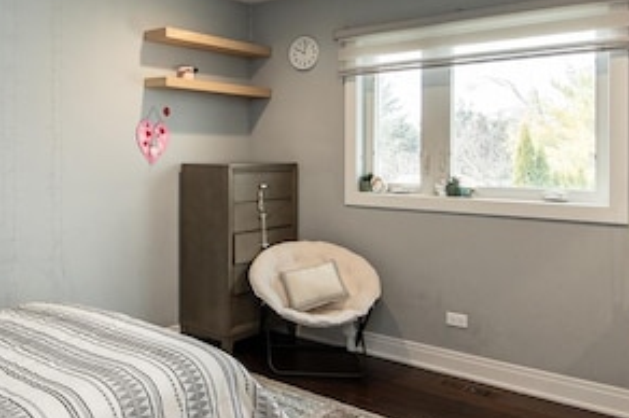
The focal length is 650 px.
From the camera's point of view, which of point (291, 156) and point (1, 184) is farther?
point (291, 156)

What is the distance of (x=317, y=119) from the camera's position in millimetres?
4591

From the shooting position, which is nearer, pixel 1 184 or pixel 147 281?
pixel 1 184

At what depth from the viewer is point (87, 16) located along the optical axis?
3.59 meters

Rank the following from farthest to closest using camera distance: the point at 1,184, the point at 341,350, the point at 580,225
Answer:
the point at 341,350 > the point at 580,225 > the point at 1,184

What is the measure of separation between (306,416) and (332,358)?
99 cm

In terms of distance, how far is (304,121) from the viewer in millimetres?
4655

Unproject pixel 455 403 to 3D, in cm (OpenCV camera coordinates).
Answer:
(69, 101, 379)

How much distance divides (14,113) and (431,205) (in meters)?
2.53

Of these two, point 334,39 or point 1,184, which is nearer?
point 1,184

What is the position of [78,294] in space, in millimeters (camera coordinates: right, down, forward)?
(-1397, 513, 3716)

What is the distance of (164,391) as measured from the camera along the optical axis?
2230mm

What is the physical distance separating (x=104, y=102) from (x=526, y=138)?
2.45m

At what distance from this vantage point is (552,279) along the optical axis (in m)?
3.92

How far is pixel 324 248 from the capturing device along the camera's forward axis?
4.42 m

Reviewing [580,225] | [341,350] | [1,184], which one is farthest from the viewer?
[341,350]

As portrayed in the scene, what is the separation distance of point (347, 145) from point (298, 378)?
5.00 feet

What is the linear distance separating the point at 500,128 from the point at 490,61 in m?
0.40

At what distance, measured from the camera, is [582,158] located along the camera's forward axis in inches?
153

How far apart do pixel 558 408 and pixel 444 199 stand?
1226 millimetres

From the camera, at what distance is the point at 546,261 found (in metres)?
3.92

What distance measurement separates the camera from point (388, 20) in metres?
4.24

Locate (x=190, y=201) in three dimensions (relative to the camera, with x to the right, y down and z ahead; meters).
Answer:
(-0.83, -0.05, 4.29)
